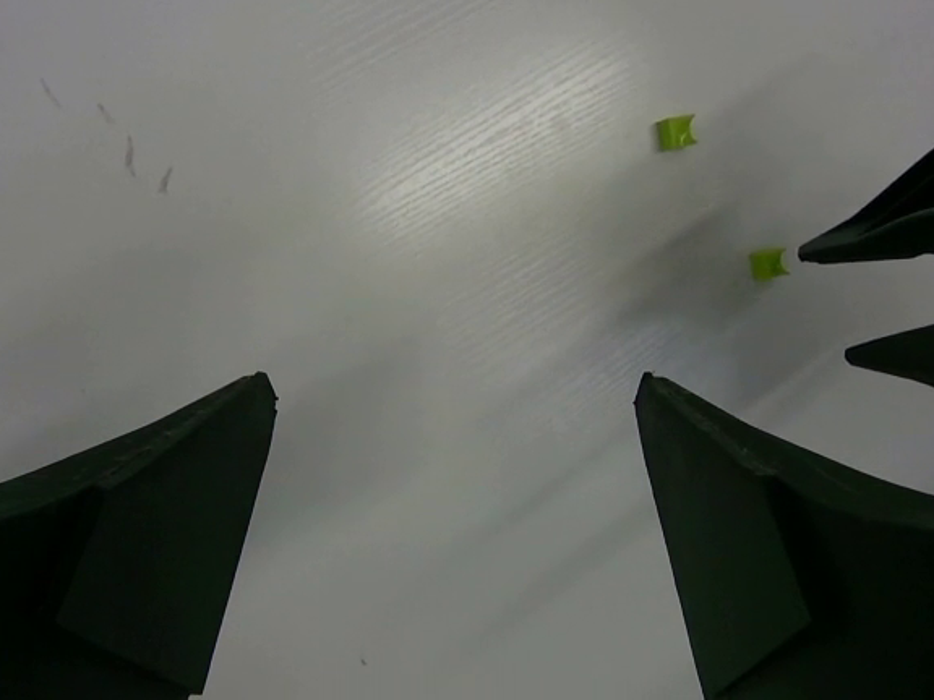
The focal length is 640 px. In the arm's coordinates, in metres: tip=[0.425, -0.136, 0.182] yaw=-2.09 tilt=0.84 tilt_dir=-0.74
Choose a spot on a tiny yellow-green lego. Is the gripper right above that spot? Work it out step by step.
Tiny yellow-green lego: pixel (675, 128)
Spot straight below the gripper: (384, 332)
Error right in the picture ≈ 0.155 m
Error up in the picture ≈ 0.104 m
Picture right, in the arm's axes = (cos(yaw), sin(yaw)) = (cos(-2.09), sin(-2.09)) = (-0.496, -0.868)
Picture up, in the arm's axes = (-sin(yaw), cos(yaw)) = (0.868, -0.496)
Move = error right × picture right + error up × picture up = 0.155 × (-0.496, -0.868) + 0.104 × (0.868, -0.496) = (0.013, -0.186) m
New position = tip + move = (0.425, -0.136) + (0.013, -0.186) = (0.438, -0.322) m
Distance to move = √(0.013² + (-0.186)²) = 0.186 m
Lined up (within 0.02 m)? 0.186 ≥ 0.02, so no
